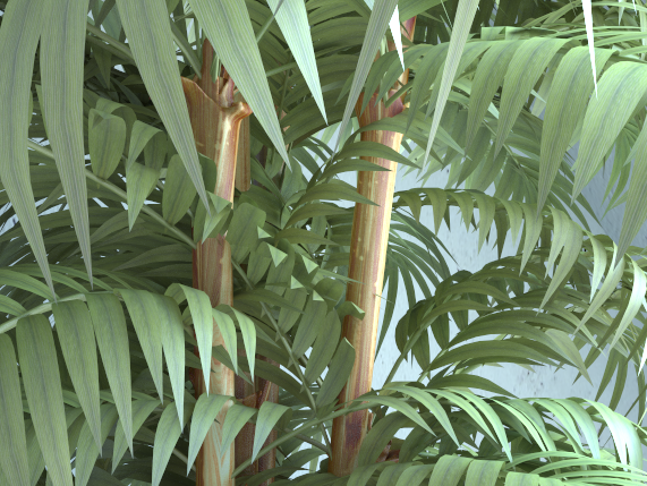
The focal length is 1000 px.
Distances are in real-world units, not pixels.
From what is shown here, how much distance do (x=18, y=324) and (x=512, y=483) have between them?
0.25m

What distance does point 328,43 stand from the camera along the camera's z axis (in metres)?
0.66

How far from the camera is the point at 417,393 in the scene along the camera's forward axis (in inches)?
23.4

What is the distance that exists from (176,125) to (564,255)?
47cm

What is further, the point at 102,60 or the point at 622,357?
the point at 622,357

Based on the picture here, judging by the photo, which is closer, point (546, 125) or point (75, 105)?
point (75, 105)

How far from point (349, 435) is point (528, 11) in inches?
13.9

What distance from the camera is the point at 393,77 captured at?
446 mm

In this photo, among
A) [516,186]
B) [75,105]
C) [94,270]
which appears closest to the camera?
[75,105]

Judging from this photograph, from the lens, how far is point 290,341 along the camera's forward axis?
677 mm

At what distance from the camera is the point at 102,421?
54 cm

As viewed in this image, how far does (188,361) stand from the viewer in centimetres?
61

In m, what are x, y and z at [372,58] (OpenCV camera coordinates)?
(0.01, -0.04, 0.22)

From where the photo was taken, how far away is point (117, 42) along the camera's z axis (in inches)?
23.3

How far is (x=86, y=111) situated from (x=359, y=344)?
0.23m

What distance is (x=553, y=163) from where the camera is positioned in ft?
1.12

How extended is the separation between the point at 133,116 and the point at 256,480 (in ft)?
0.83

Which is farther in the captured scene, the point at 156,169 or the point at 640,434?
the point at 640,434

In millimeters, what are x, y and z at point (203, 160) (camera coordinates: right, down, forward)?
(-66, -46, 562)

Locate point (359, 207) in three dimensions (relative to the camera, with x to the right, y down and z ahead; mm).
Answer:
(24, -23, 649)

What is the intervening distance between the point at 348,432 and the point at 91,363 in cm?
24

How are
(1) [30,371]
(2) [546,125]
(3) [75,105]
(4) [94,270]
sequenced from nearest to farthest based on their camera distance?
(3) [75,105] → (2) [546,125] → (1) [30,371] → (4) [94,270]

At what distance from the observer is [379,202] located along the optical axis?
2.12 feet
